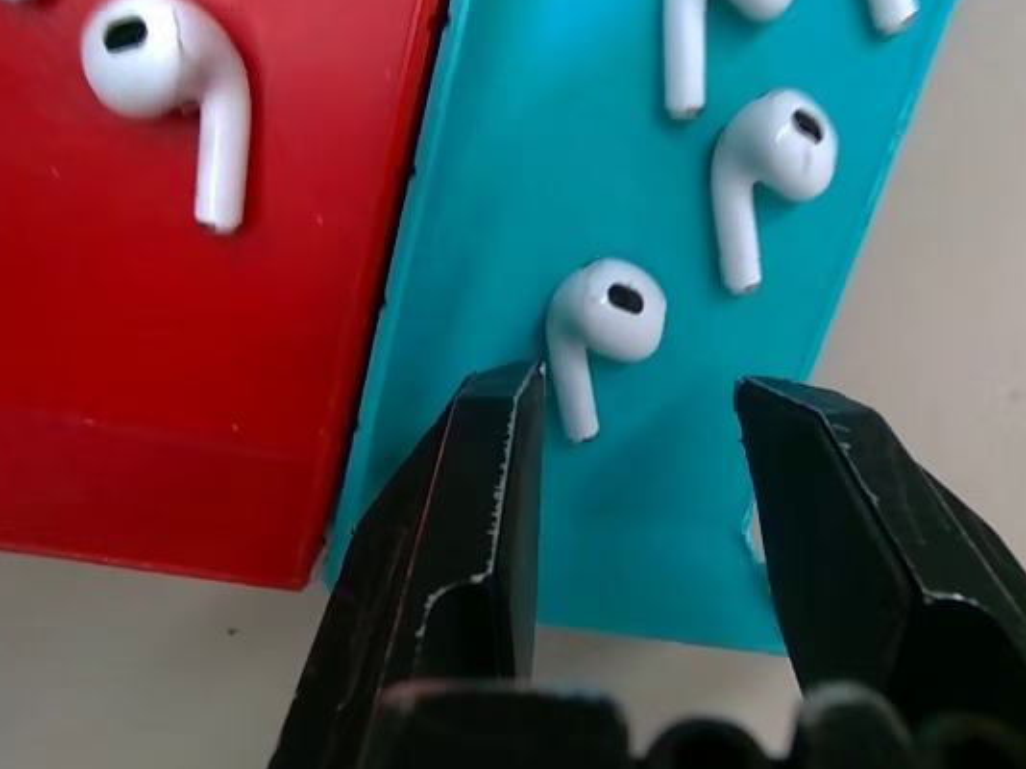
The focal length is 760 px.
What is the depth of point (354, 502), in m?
0.095
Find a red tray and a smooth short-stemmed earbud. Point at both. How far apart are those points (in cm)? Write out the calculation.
Red tray: pixel (173, 368), depth ≈ 10.3 cm
Smooth short-stemmed earbud: pixel (610, 310), depth ≈ 10.3 cm
Difference in the image plane ≈ 6.0 cm
Depth difference = 10.3 - 10.3 = 0.0 cm
Distance = √(difference in the image plane² + depth difference²) = √(6.0² + 0.0²) = 6.0 cm
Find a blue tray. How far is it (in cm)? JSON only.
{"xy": [554, 166], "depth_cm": 10.4}
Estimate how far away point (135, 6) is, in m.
0.083
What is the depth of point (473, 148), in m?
0.100
